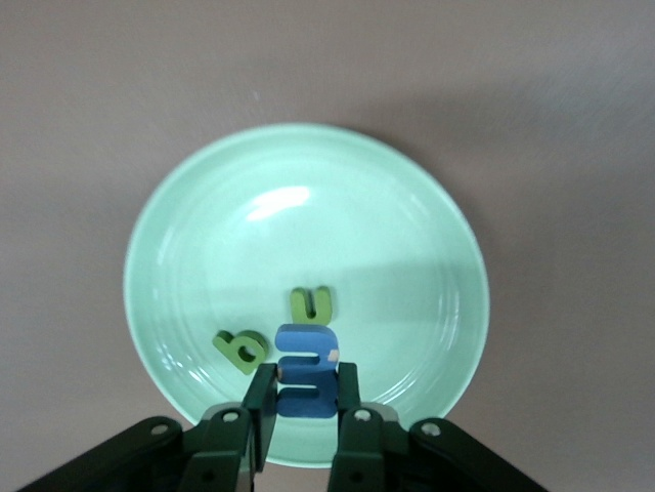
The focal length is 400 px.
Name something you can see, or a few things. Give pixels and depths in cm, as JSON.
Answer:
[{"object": "green plate", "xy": [184, 227], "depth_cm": 22.5}]

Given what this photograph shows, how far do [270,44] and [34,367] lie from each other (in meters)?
0.267

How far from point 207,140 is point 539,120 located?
0.179 meters

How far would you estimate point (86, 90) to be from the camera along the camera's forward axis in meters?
0.222

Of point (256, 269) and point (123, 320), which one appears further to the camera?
point (123, 320)

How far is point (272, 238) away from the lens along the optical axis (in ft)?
0.751

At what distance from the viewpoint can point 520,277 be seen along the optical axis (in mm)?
225

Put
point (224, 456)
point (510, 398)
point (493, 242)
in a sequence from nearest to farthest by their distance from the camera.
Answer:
point (224, 456) < point (493, 242) < point (510, 398)

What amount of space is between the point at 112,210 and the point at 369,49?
0.576 feet

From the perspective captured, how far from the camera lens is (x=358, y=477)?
3.35 inches

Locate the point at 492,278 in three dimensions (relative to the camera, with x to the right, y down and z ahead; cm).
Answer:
(9.3, 1.6, 22.7)

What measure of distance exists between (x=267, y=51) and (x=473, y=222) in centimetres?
14.4

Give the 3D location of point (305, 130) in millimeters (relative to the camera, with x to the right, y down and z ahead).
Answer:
(-12, -58, 192)

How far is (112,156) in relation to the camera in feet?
0.755

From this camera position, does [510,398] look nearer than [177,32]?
No

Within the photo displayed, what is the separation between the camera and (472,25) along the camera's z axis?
19.5 cm

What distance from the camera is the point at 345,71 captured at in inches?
8.12

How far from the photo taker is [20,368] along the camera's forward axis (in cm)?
27.5
